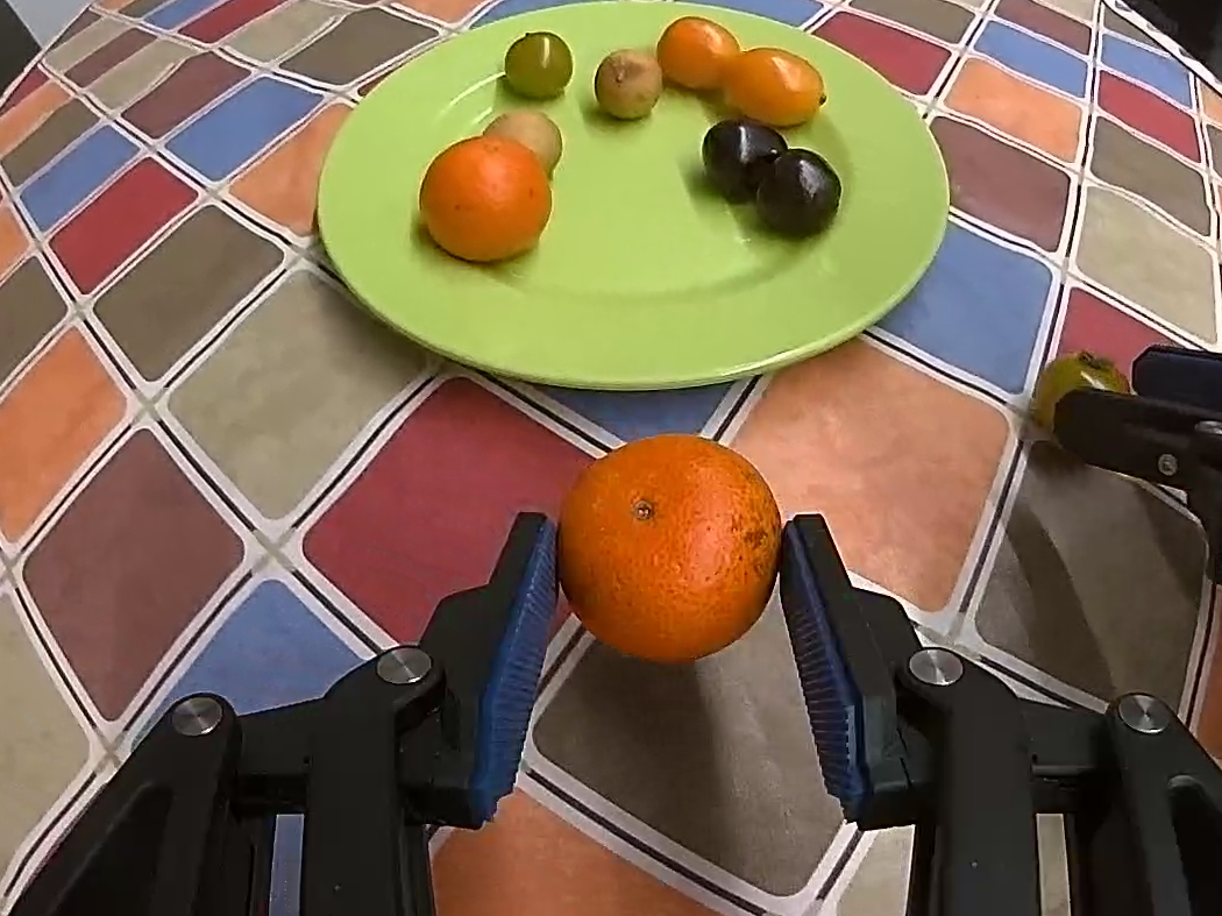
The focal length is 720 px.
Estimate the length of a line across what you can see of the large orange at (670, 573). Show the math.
Real span: about 3.8 cm
Edge pixels: (670, 434), (670, 664)
Span in the image = 664 - 434 = 230 px
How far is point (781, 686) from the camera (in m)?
0.14
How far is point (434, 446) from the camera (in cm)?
18.1
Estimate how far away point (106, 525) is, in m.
0.16
